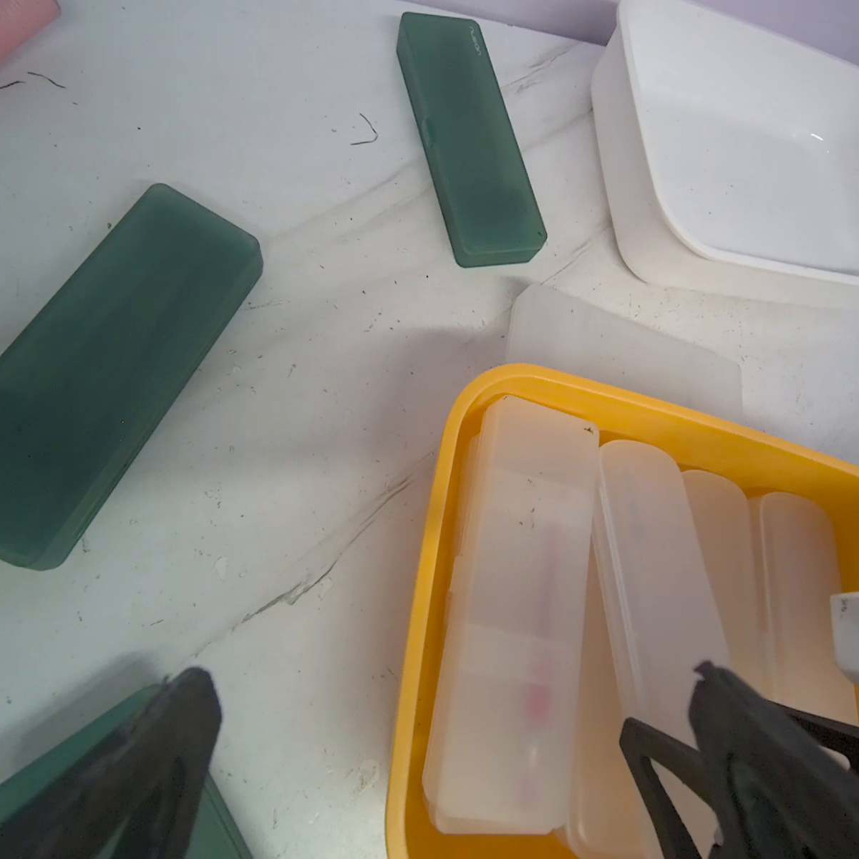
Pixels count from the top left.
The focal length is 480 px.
**Euclidean distance, fingertips → the smooth green case near x=18, y=785?**
Approximately 22.4 centimeters.

